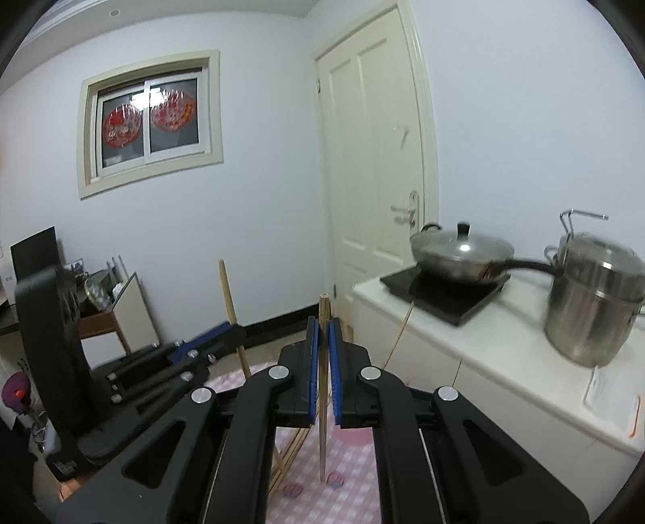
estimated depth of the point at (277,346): 169.4 centimetres
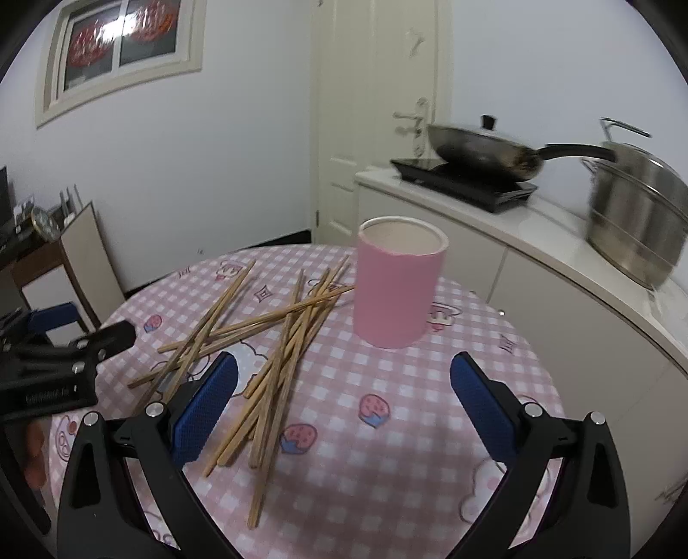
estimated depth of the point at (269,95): 124.4 centimetres
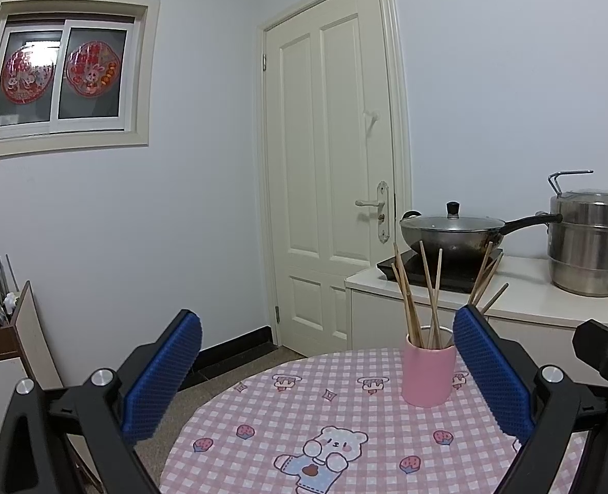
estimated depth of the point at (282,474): 31.9 centimetres
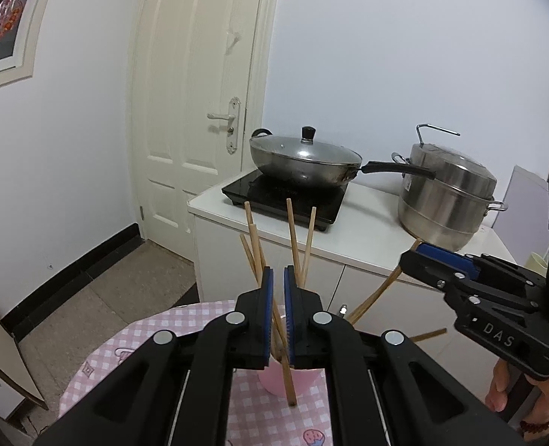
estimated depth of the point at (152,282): 125.9 centimetres
